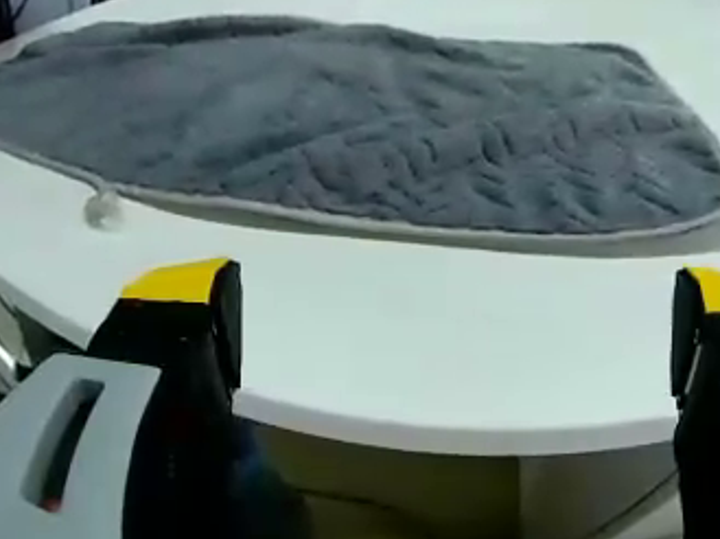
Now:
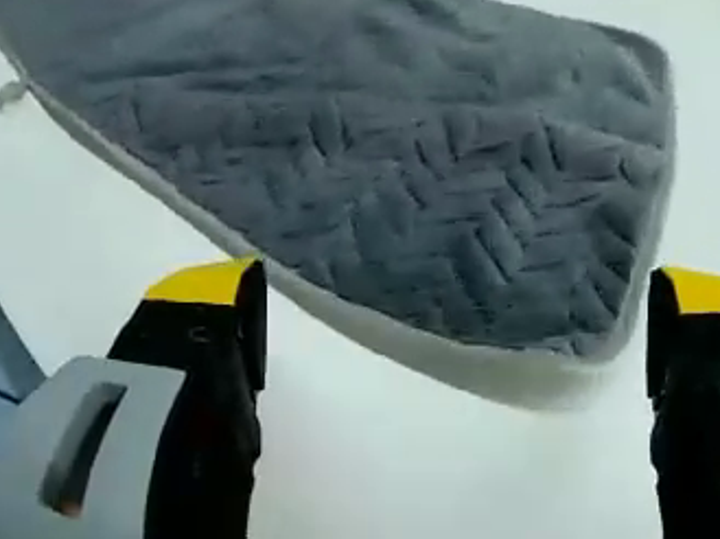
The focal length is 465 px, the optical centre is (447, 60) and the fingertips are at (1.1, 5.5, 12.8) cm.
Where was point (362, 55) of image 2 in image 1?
[445, 95]
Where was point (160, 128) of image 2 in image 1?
[347, 182]
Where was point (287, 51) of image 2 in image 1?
[383, 104]
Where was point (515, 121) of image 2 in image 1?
[601, 108]
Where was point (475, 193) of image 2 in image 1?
[607, 156]
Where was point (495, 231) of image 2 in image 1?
[639, 172]
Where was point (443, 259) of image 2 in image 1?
[630, 195]
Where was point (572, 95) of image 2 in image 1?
[603, 91]
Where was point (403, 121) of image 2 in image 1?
[538, 126]
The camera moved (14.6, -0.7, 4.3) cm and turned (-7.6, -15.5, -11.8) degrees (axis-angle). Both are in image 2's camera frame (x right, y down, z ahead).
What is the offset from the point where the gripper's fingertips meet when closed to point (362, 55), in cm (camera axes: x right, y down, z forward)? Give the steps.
Match in image 1: (445, 95)
Lens distortion: small
Without the rotation = (445, 95) rotated by (7.6, 15.5, 11.8) degrees = (572, 46)
Shift in x = 572 − 362 = 210 px
Pixels from centre = 572 − 447 = 125 px
Depth = (focal length × move right − pixels from centre × move ahead) / shift = (465 × 14.6 − 125 × 4.3) / 210 = (6789 − 537.5) / 210 = 6251.5 / 210 = 29.8 cm
Right of the camera = (x − centre x) × depth / focal length = (362 − 447) × 29.8 / 465 = -5.4 cm
Down from the camera = (y − centre y) × depth / focal length = (55 − 60) × 29.8 / 465 = -0.3 cm
From the fingertips = (right, down, depth) − fingertips = (-5.4, -0.3, 29.8) − (1.1, 5.5, 12.8) = (-6.5, -5.8, 17.0) cm
Between the fingers? no
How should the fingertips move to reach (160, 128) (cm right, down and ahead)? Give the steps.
Match in image 1: (347, 182)
Lens distortion: too large to triangulate
Estimated depth ≈ 20.3 cm
Right of the camera ≈ -14.6 cm
Down from the camera ≈ 3.5 cm
From the fingertips = (right, down, depth) − fingertips = (-14.6, 3.5, 20.3) − (1.1, 5.5, 12.8) = (-15.7, -2.0, 7.5) cm
Between the fingers? no
